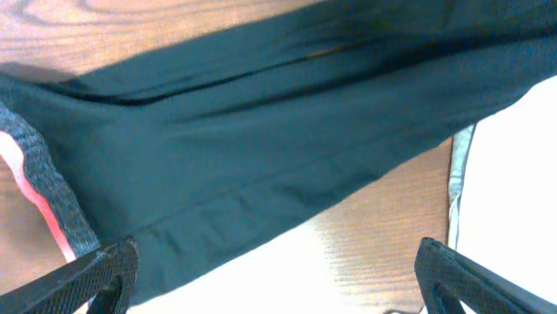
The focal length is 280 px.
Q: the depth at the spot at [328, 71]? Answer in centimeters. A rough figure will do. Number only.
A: 32
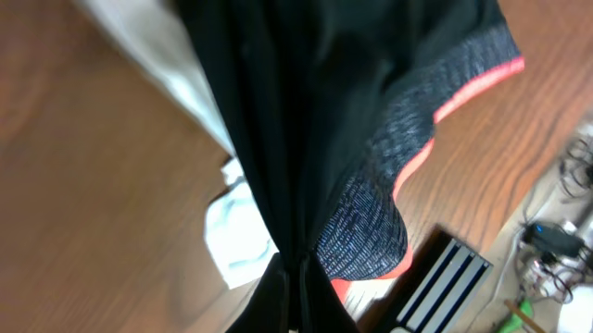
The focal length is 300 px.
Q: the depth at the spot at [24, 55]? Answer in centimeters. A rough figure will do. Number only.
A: 25
